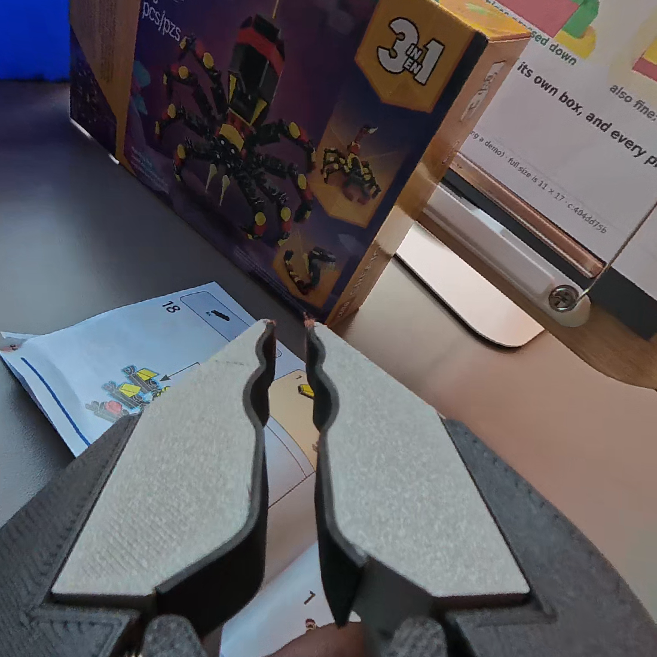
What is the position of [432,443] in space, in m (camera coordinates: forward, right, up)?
(0.089, 0.019, -0.022)

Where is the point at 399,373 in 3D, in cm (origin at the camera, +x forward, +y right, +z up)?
(25.4, 3.6, -2.5)

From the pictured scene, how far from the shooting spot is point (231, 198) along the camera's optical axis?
23.8 cm

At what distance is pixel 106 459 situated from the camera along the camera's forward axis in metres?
0.08

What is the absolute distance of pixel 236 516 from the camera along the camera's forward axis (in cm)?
7.1

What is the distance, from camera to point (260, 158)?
0.714ft

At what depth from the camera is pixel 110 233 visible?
0.781 feet

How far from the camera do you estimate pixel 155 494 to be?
0.07 m

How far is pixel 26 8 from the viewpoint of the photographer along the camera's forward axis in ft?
0.86

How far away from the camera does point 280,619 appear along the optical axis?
148mm

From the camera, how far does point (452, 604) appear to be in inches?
2.42
